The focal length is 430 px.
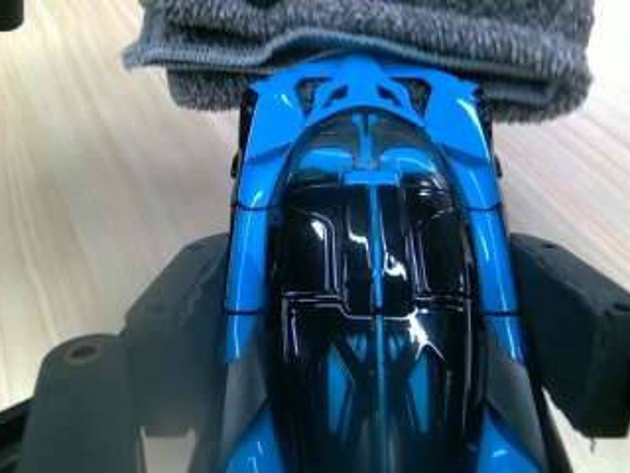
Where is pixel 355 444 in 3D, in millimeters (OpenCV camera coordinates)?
(7, 34, 70)

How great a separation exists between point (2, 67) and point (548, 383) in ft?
1.29

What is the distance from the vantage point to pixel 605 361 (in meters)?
0.06

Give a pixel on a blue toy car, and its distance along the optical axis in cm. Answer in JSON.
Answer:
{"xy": [369, 245], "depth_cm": 7.6}

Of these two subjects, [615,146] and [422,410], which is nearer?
[422,410]

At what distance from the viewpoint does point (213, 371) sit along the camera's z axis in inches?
3.01

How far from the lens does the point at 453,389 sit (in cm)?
7.2

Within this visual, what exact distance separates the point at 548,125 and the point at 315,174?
0.648 ft

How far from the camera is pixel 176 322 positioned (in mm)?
64

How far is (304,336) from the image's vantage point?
0.07 m

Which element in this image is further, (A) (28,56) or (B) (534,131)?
(A) (28,56)

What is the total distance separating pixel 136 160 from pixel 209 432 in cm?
21.4

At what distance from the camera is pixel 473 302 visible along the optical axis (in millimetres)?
77

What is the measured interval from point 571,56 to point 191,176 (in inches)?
7.34

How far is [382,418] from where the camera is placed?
0.07 meters

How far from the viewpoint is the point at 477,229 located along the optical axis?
83 millimetres

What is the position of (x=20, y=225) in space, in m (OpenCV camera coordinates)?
(-0.159, -0.006, 0.235)

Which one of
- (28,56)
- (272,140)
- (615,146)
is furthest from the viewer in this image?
(28,56)
